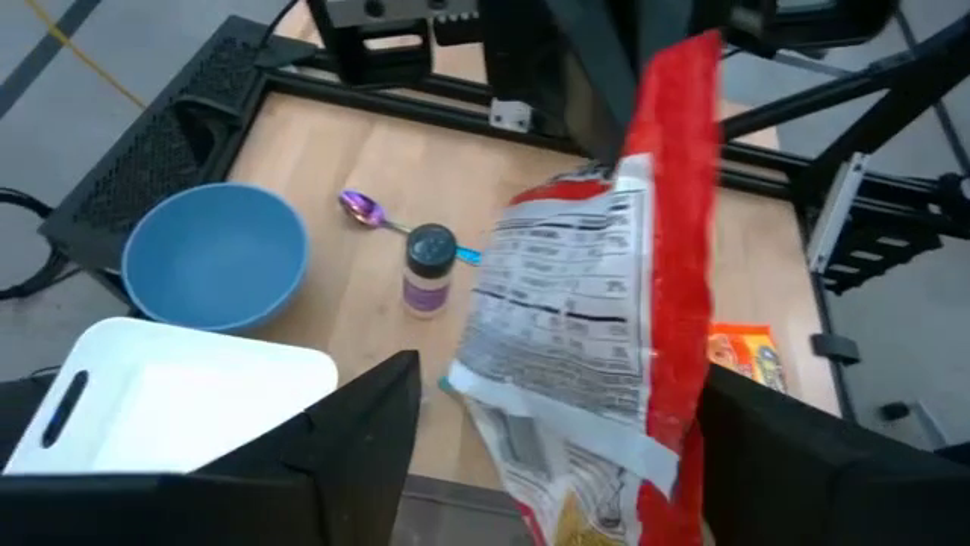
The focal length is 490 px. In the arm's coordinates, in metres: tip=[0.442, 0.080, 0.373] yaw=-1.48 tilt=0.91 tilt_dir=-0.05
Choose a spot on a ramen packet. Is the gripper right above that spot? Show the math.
Ramen packet: pixel (608, 317)
Going straight down, the gripper lands at: (534, 364)
Offset right in the image ≈ 0.009 m
Offset up in the image ≈ 0.000 m
Image right, in the arm's axes = (cos(yaw), sin(yaw)) = (cos(-1.48), sin(-1.48)) = (0.091, -0.996)
Image up, in the arm's axes = (-sin(yaw), cos(yaw)) = (0.996, 0.091)
Move = offset right × image right + offset up × image up = 0.009 × (0.091, -0.996) + 0.000 × (0.996, 0.091) = (0.001, -0.009) m
Goal = tip + move = (0.442, 0.080) + (0.001, -0.009) = (0.443, 0.071) m
Distance to move = √(0.001² + (-0.009)²) = 0.009 m
Lined up (within 0.02 m)? 0.009 < 0.02, so yes
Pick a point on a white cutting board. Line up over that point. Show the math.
White cutting board: pixel (167, 396)
Going straight down, the gripper lands at: (534, 364)
Offset right in the image ≈ -0.233 m
Offset up in the image ≈ 0.091 m (measured parallel to the ground, though from here the point appears below the landing spot)
Image right, in the arm's axes = (cos(yaw), sin(yaw)) = (cos(-1.48), sin(-1.48)) = (0.091, -0.996)
Image up, in the arm's axes = (-sin(yaw), cos(yaw)) = (0.996, 0.091)
Move = offset right × image right + offset up × image up = -0.233 × (0.091, -0.996) + 0.091 × (0.996, 0.091) = (0.069, 0.240) m
Goal = tip + move = (0.442, 0.080) + (0.069, 0.240) = (0.511, 0.320) m
Distance to move = √(0.069² + 0.240²) = 0.250 m
Lined up already (within 0.02 m)? 0.250 ≥ 0.02, so no
